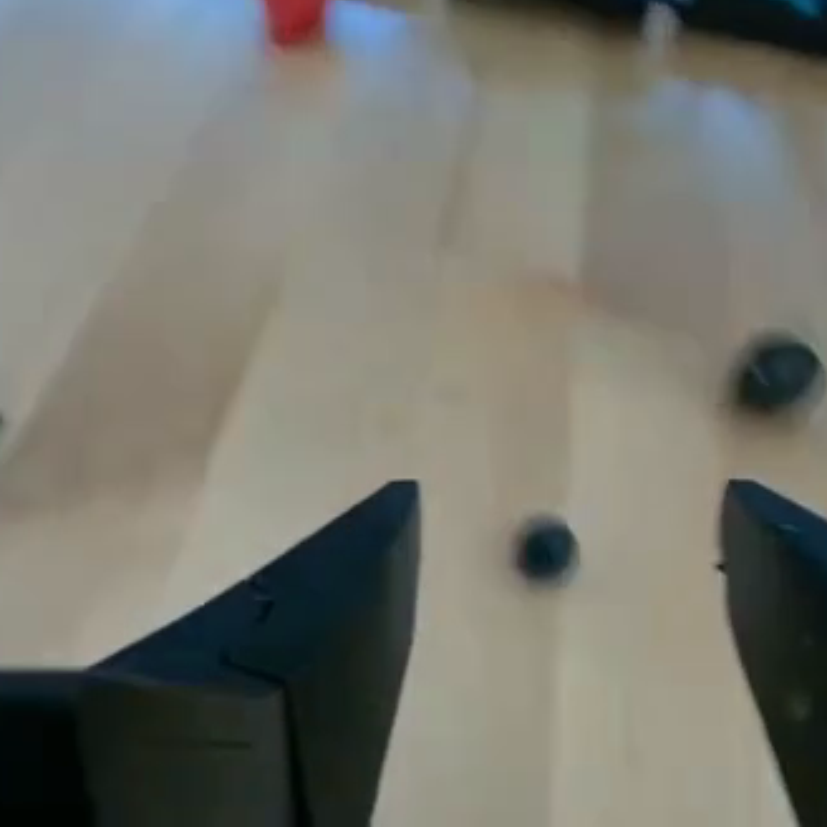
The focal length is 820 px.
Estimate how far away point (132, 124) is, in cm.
28.6
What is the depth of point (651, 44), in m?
0.386
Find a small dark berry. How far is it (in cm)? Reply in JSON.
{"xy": [543, 553], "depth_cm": 20.3}
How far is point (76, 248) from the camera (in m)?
0.246
